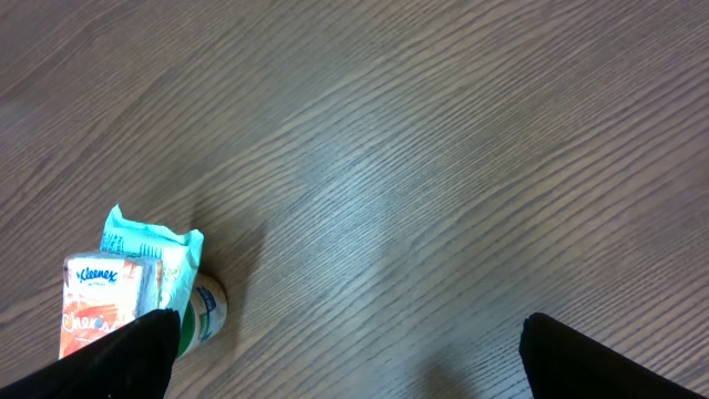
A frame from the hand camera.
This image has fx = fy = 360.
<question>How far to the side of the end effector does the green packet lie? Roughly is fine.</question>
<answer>Left by 6 in</answer>
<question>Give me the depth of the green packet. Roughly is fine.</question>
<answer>10 in</answer>
